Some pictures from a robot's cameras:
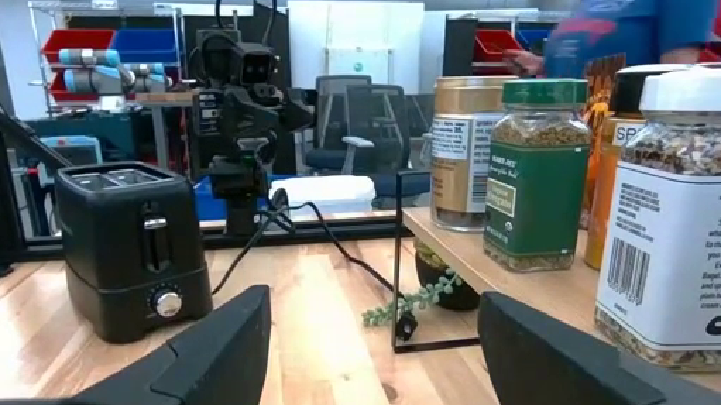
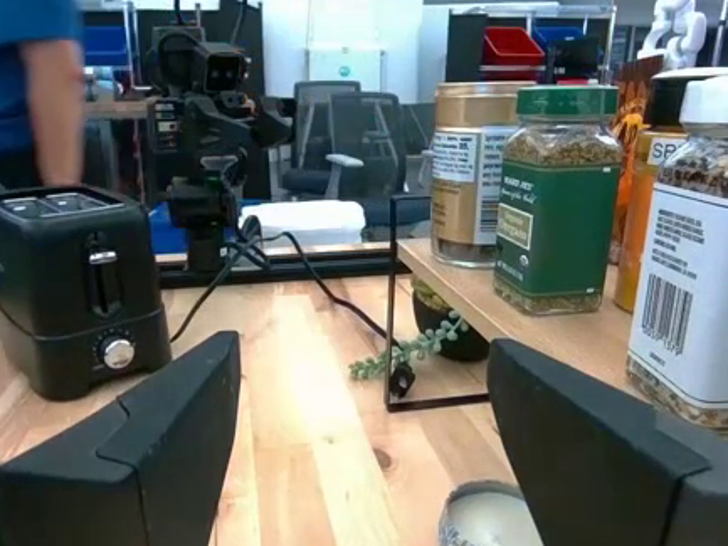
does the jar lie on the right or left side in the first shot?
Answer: Right
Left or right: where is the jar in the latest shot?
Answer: Right
